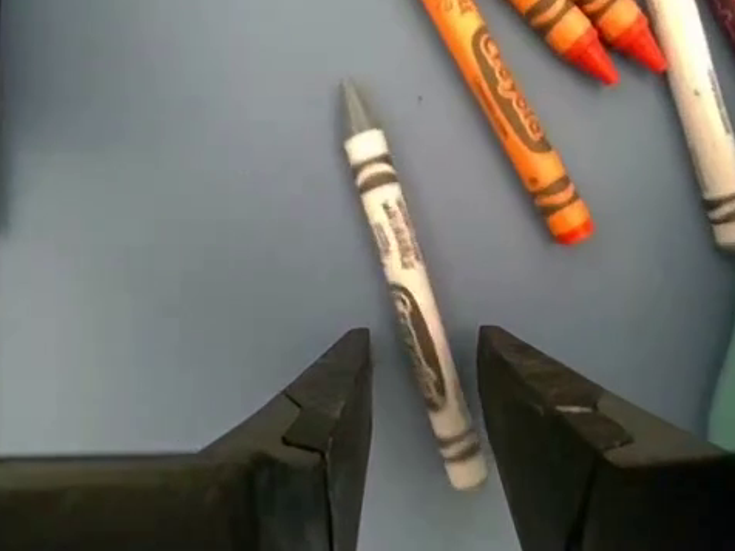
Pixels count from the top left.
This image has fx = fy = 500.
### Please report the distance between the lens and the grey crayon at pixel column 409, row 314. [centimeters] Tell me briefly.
Close to 10.6 centimetres.

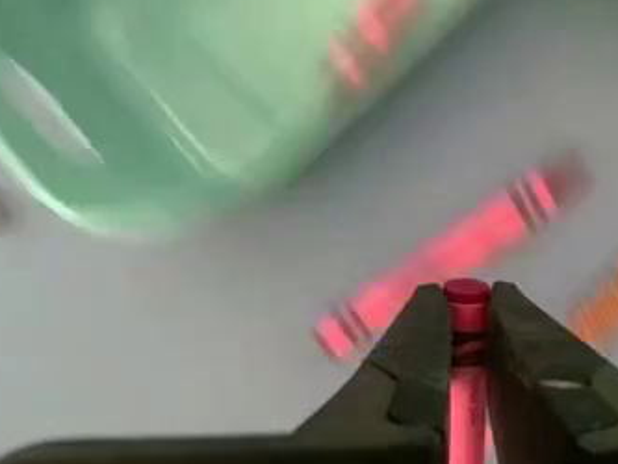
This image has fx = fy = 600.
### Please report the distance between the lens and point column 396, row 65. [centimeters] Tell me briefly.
Close to 17.4 centimetres.

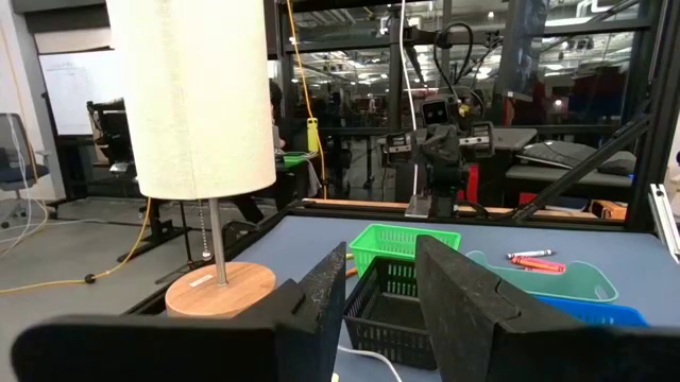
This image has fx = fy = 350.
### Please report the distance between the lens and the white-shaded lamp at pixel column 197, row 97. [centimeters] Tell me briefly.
Close to 33.1 centimetres.

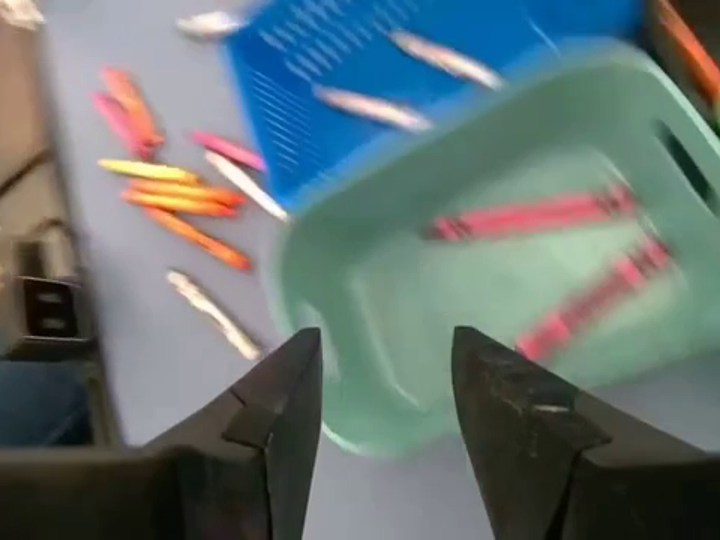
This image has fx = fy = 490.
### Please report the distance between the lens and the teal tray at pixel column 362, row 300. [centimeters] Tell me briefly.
Close to 24.2 centimetres.

